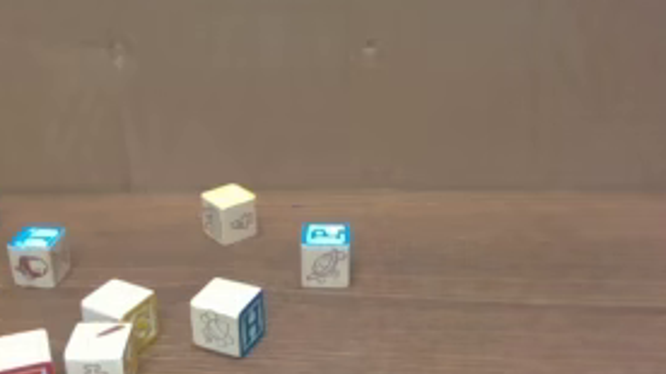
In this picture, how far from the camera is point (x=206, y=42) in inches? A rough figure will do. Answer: Along the camera's viewing axis, point (x=206, y=42) is 23 inches out.
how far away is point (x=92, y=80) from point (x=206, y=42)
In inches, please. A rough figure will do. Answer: From point (x=206, y=42) to point (x=92, y=80) it is 4 inches.
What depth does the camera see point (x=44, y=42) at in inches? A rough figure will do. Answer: The depth of point (x=44, y=42) is 23 inches.
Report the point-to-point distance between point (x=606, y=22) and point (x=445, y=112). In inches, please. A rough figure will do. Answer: The real-world distance between point (x=606, y=22) and point (x=445, y=112) is approximately 5 inches.
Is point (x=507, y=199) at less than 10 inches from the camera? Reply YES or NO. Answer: NO
